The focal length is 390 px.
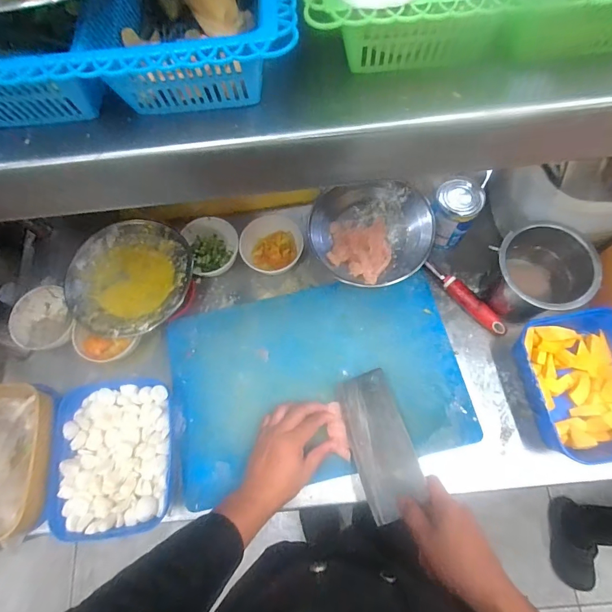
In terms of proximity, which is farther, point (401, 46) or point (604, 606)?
point (604, 606)

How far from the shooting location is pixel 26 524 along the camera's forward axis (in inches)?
19.84

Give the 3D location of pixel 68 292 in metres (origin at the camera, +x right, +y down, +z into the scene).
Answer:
(-0.386, -0.022, 0.632)

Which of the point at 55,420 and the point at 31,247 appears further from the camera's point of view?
the point at 31,247

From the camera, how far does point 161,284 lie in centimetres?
65.1

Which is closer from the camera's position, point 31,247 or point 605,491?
point 31,247

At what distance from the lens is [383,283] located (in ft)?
1.990

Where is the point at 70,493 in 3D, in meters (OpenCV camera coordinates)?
(-0.329, 0.261, 0.544)

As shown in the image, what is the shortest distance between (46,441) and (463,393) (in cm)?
61.0

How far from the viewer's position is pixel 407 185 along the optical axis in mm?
655

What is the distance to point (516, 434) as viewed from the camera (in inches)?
23.12

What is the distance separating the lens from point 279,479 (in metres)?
0.497

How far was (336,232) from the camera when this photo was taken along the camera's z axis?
0.653 meters

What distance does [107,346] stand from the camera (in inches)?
25.22

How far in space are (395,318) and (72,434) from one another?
1.719ft

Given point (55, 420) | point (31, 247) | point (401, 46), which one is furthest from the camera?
point (31, 247)

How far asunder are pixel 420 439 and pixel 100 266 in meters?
0.589

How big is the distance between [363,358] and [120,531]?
420 millimetres

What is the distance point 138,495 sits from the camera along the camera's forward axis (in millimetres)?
554

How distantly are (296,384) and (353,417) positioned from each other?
104mm

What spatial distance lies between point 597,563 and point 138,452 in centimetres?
143.2

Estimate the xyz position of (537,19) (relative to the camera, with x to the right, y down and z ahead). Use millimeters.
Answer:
(113, -140, 191)

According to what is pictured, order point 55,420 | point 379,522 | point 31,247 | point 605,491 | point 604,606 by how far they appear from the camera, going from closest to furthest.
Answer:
point 379,522
point 55,420
point 31,247
point 604,606
point 605,491
